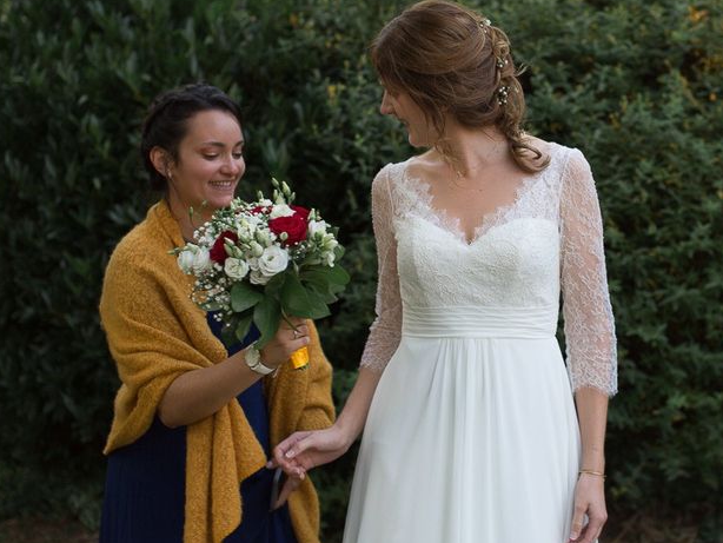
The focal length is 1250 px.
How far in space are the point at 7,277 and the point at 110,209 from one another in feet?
2.38

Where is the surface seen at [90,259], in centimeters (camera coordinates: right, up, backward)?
(-127, 6, -586)

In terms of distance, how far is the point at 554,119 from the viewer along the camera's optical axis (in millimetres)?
5731

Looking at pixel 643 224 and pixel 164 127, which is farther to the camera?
pixel 643 224

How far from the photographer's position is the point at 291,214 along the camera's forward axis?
329 centimetres

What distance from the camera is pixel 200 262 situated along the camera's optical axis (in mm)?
3268

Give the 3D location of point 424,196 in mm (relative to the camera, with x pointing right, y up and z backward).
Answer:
(179, 214, -3549)

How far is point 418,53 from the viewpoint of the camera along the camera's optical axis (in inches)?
133

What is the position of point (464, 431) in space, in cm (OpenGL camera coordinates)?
(28, -43, -337)

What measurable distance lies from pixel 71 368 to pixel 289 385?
2.64 meters

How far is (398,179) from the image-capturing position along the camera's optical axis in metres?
3.65

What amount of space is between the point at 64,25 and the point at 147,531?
10.6 ft

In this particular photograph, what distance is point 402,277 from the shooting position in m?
3.53

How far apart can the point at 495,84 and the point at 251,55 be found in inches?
110

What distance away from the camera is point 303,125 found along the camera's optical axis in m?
5.88

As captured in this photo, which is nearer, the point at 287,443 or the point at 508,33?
the point at 287,443

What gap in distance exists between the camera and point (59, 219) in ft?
19.7

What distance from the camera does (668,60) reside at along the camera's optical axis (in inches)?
230

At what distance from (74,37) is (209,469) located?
300cm

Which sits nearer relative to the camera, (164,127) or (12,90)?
(164,127)

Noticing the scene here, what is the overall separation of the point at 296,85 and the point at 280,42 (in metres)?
0.22
